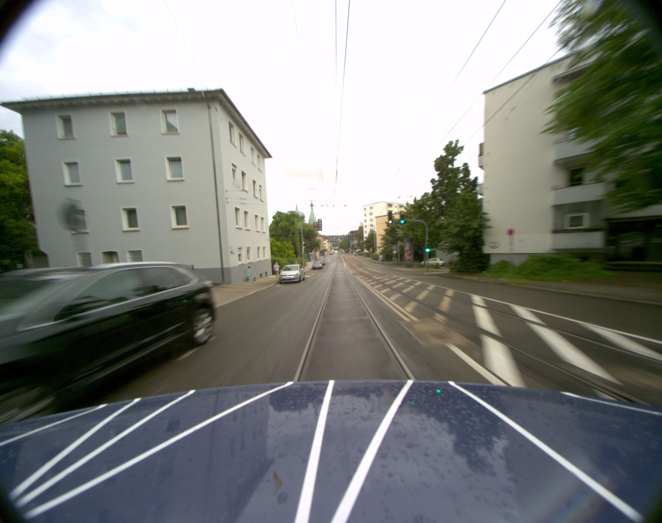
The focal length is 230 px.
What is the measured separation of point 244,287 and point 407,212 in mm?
30893

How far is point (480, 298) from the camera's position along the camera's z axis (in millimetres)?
8837

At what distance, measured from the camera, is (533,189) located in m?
16.1

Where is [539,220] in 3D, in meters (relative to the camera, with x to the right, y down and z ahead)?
(14.31, -3.00, 16.06)

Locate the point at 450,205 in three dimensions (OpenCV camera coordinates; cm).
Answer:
(1269, -628, 2489)

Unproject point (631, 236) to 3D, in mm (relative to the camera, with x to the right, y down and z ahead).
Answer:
(19252, -1779, 14962)

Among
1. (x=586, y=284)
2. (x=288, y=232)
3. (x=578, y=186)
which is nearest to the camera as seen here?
(x=586, y=284)

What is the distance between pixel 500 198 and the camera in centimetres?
1750

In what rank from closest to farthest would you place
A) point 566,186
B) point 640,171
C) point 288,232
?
1. point 640,171
2. point 566,186
3. point 288,232

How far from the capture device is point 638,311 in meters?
6.43

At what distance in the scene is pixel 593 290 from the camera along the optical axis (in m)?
9.38

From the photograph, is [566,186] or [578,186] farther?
[566,186]

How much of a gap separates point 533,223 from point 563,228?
80.9 inches

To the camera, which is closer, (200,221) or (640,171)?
(640,171)

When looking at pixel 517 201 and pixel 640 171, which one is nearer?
pixel 640 171

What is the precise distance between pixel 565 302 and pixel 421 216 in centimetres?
2100

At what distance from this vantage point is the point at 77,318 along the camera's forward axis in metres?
2.51

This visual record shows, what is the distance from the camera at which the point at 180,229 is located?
16239 millimetres

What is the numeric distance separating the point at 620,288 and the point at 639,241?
10.5 m

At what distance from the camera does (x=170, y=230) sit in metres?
16.3

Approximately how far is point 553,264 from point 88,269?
30.3m

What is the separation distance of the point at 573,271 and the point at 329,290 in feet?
43.2

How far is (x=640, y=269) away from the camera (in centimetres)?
1241
